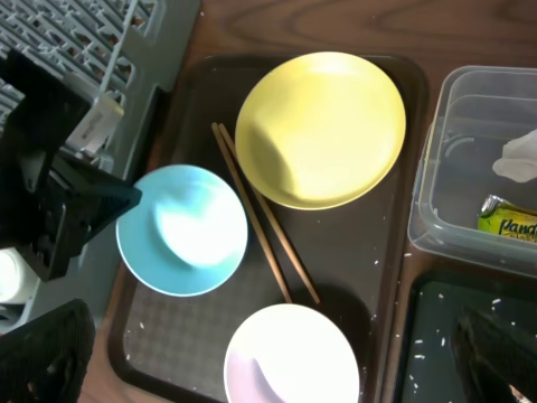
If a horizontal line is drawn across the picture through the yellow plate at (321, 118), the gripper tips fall below it.
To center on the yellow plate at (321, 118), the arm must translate right.
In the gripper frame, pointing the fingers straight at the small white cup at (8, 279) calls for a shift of 26 centimeters to the left and 15 centimeters down.
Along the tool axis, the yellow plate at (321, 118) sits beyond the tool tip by 34 centimeters.
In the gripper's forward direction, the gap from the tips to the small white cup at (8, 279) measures 22 centimeters.
